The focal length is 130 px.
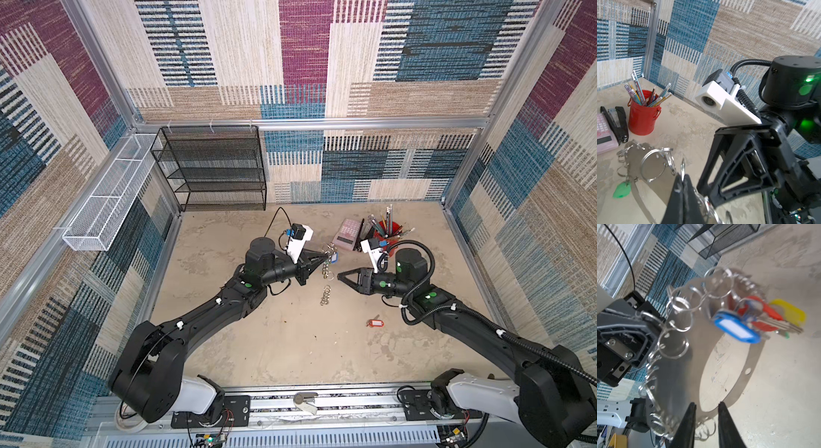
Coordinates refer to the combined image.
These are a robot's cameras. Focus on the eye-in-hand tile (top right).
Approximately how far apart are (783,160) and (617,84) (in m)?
0.647

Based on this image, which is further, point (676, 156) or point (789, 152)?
point (676, 156)

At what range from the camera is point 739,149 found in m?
0.158

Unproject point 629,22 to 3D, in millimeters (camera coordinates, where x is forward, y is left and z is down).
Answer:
(481, 347, -370)

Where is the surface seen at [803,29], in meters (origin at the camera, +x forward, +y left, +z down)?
(0.527, -0.329, -0.279)

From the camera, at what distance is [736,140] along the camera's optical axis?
6.68 inches

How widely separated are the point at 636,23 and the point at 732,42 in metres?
0.449

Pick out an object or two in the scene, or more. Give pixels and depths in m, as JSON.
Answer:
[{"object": "black stapler", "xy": [615, 120], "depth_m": 0.355}, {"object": "green tag", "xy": [622, 190], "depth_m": 0.259}]

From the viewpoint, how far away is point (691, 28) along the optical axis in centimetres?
58.9

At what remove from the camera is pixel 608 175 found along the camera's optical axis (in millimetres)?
262

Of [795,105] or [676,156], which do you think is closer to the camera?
[795,105]

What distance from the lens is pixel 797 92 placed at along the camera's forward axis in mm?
197

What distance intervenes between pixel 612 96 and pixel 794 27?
74.6cm

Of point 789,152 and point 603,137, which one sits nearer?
point 789,152

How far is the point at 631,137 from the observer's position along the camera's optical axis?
0.367 meters

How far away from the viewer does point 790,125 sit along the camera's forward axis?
0.740 ft

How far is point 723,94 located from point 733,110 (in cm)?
2.8

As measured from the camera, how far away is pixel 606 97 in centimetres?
43.5
